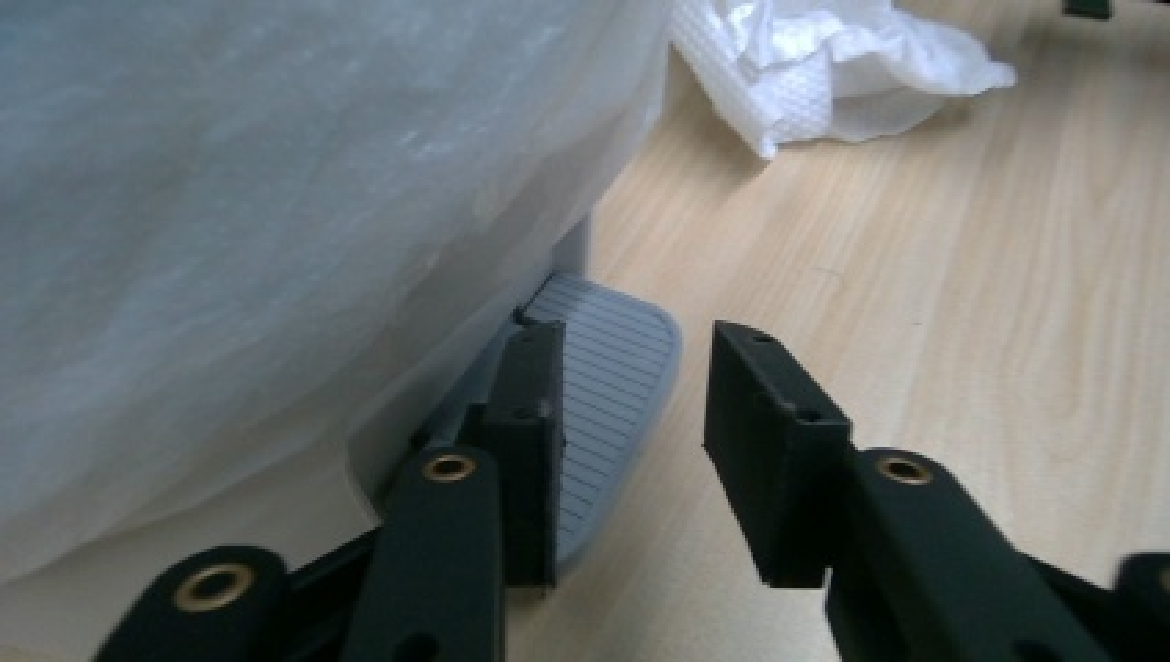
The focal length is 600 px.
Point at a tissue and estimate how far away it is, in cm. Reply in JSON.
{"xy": [840, 70], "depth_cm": 21.8}
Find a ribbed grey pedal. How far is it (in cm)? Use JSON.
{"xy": [622, 337], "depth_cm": 13.7}
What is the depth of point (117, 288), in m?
0.04
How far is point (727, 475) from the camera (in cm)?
9.5
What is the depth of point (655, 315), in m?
0.14
